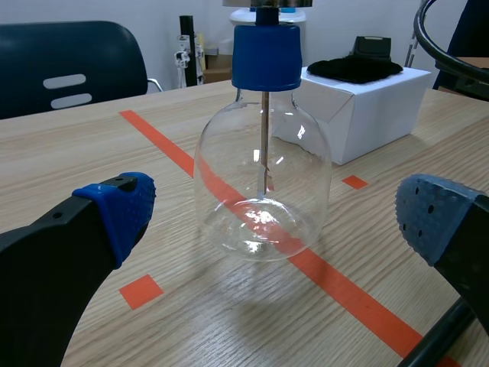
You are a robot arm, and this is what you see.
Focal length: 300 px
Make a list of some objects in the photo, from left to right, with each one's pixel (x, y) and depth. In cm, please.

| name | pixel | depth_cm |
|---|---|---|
| black chair | [41, 64] | 74.8 |
| cardboard box | [210, 76] | 208.4 |
| cardboard box | [220, 61] | 213.7 |
| clear glass flask | [263, 170] | 16.4 |
| black fuzzy cloth | [351, 69] | 32.6 |
| white box | [357, 120] | 29.4 |
| black electronic device | [370, 47] | 226.6 |

